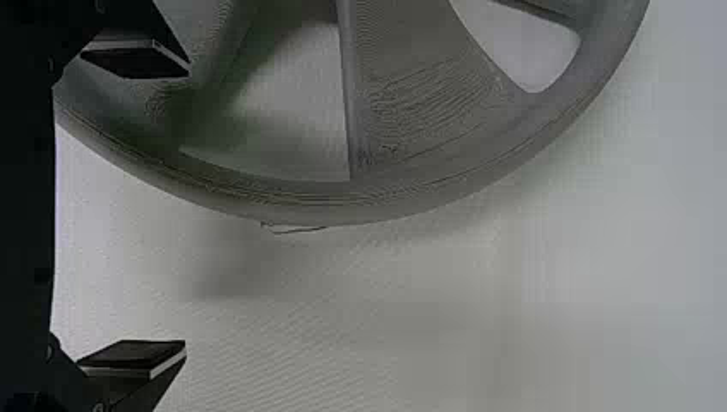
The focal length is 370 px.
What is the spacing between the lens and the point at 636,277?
19.1 centimetres

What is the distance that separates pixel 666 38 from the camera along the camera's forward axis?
0.697 ft

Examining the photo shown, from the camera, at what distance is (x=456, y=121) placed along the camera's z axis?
7.41 inches

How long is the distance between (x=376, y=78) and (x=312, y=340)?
134mm

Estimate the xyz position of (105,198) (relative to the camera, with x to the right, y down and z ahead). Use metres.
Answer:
(-0.125, -0.005, 0.177)

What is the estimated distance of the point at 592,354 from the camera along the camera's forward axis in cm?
18.4

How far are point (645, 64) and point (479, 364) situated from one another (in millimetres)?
192

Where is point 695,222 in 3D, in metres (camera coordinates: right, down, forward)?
(0.178, 0.007, 0.197)

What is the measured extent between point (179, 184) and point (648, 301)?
0.752 ft

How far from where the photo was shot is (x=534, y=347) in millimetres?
183

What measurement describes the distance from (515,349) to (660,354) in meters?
0.077

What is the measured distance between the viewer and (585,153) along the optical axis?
199 millimetres

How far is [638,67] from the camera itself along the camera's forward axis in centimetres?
20.9

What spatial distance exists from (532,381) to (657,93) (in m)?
0.174

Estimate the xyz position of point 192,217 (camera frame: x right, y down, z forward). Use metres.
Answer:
(-0.084, 0.004, 0.179)

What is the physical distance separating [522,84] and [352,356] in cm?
16.4

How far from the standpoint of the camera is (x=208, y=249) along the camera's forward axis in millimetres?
178

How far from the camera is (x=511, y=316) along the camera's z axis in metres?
0.184
